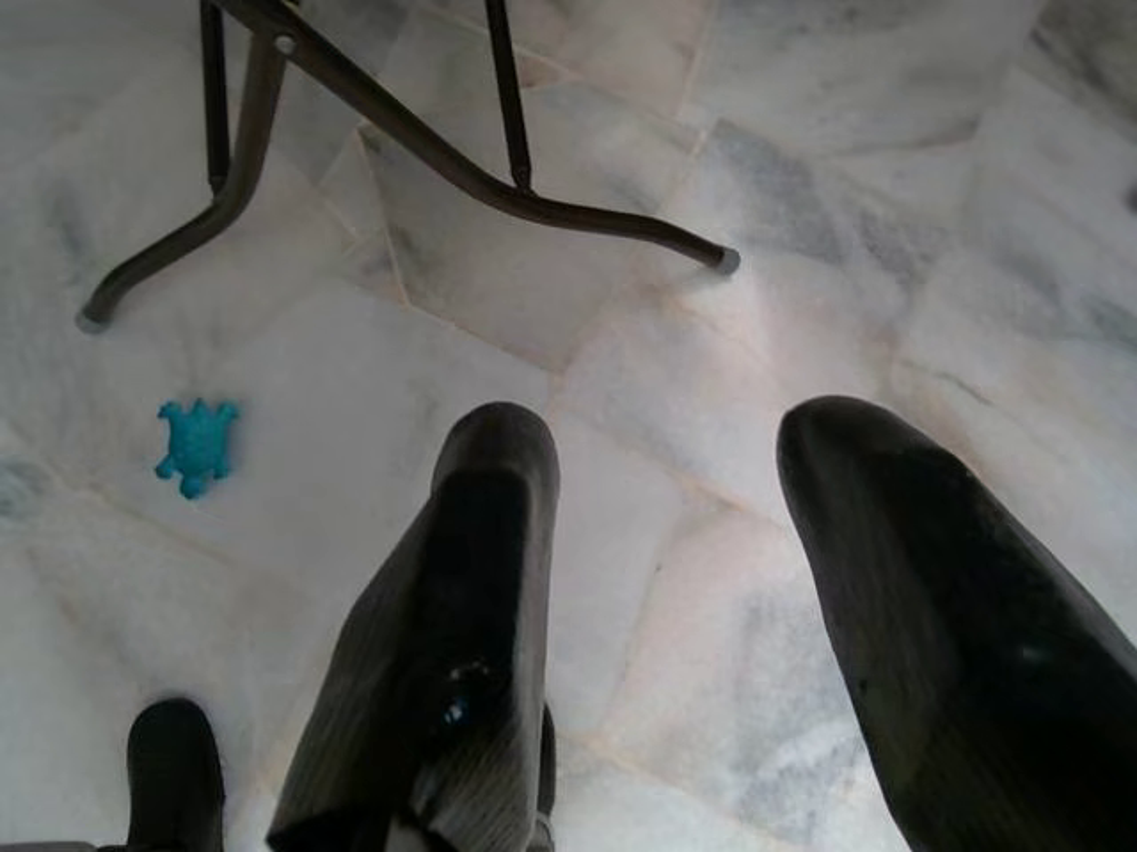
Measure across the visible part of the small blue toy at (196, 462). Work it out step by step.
Actual span ≈ 9.0 cm
Opposite edges: (195, 498), (198, 400)
Apparent span = √((198 − 195)² + (498 − 400)²) = 98 px
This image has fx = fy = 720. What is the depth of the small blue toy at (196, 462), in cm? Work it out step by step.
Distance = focal length × actual span ÷ apparent span = 720 × 9.0 ÷ 98 = 66.1 cm
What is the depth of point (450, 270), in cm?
72.0
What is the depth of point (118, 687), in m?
0.63
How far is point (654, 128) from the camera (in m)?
0.78
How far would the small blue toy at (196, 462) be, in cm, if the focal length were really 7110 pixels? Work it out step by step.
Distance = focal length × actual span ÷ apparent span = 7110 × 9.0 ÷ 98 = 653.0 cm
